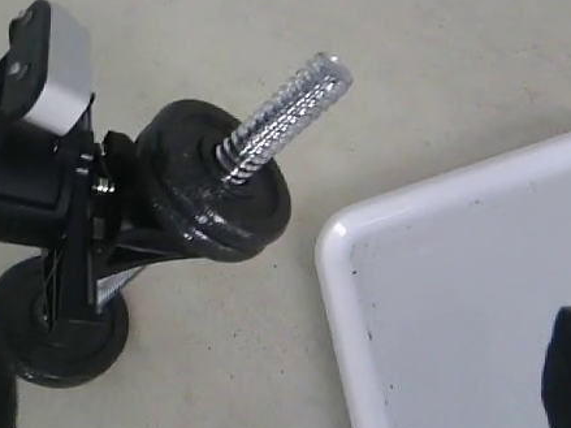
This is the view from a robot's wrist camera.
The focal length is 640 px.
the point at (360, 389)–the stacked discs at (206, 182) distance (inches) ... 6.5
camera distance the point at (371, 135) minus the point at (360, 389) (inches) ... 2.4
the stacked discs at (206, 182) observed depth (inches) ... 11.3
the point at (265, 55) vs the point at (332, 338) nearer camera ... point at (332, 338)
distance the point at (371, 135) to the point at (312, 80) (inches) ... 6.6
closer one (the point at (312, 80), the point at (364, 68)) ... point at (312, 80)
